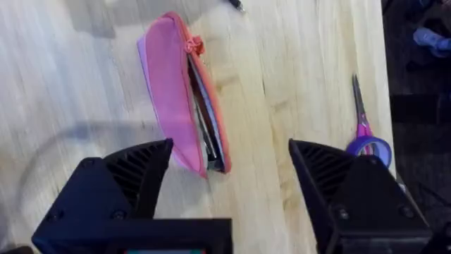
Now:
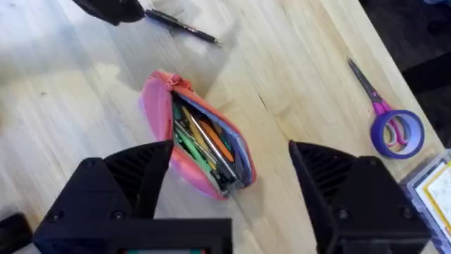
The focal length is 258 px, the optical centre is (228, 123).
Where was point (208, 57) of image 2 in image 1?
[226, 21]
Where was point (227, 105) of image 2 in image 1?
[227, 79]
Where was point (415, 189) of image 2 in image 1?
hidden
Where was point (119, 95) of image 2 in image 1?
[116, 27]
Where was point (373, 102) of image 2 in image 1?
[359, 123]
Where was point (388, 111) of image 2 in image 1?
[368, 136]
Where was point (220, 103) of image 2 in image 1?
[221, 74]
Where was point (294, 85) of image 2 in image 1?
[298, 82]
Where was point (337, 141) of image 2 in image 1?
hidden
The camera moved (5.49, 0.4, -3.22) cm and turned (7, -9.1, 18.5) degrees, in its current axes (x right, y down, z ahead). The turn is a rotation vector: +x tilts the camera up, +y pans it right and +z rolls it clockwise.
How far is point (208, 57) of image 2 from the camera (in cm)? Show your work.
In image 1: (226, 21)
Lens distortion: small
With the camera's turn undone = (226, 21) rotated by (-7, 9.1, -18.5) degrees = (240, 55)
Shift in x = 240 − 208 = 32 px
Pixels from centre = 240 − 228 = 12 px
Depth = (focal length × move right − pixels from centre × move ahead) / shift = (258 × 5.49 − 12 × (-3.22)) / 32 = (1416.42 − (-38.64)) / 32 = 1455.06 / 32 = 45.5 cm
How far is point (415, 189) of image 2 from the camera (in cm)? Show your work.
In image 1: hidden, so can't triangulate
Depth ≈ 48.1 cm
